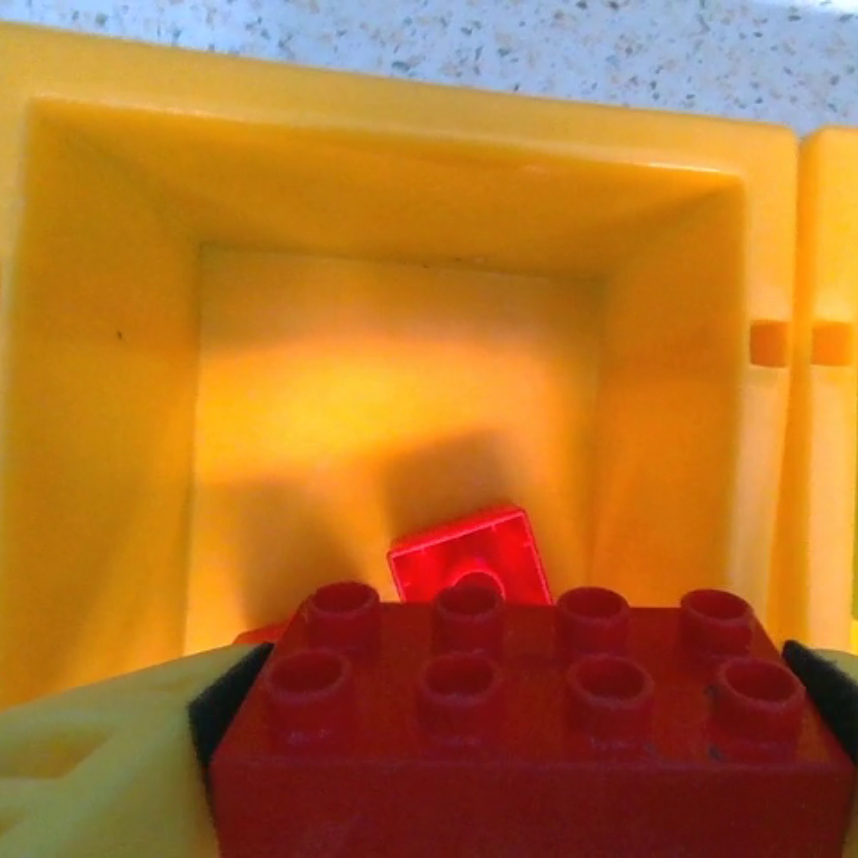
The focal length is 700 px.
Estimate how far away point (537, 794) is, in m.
0.07
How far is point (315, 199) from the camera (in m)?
0.12
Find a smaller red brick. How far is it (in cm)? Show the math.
Pixel: (471, 553)
Endpoints: (388, 555), (538, 555)
Size in pixels = 538 - 388 = 150 px
True size: about 3.4 cm
Depth = focal length * true size / size in pixels = 700 * 3.4 / 150 = 15.9 cm
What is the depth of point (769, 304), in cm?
10.7
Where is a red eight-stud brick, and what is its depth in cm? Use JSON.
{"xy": [538, 760], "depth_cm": 6.7}
